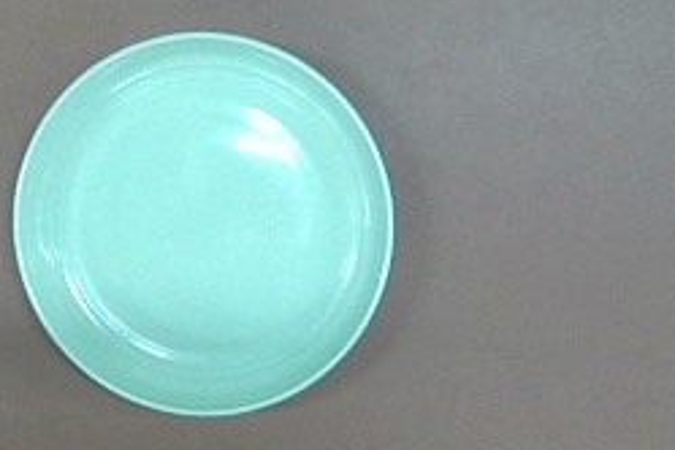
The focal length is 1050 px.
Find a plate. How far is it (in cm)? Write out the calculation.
Pixel: (201, 220)
Edge pixels: (203, 33), (203, 416)
Apparent size = 416 − 33 = 383 px
True size ≈ 19.9 cm
Depth = focal length × true size / apparent size = 1050 × 19.9 / 383 = 54.6 cm
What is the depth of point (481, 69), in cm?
55.1
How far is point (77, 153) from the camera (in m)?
0.56
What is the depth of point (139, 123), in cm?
55.8
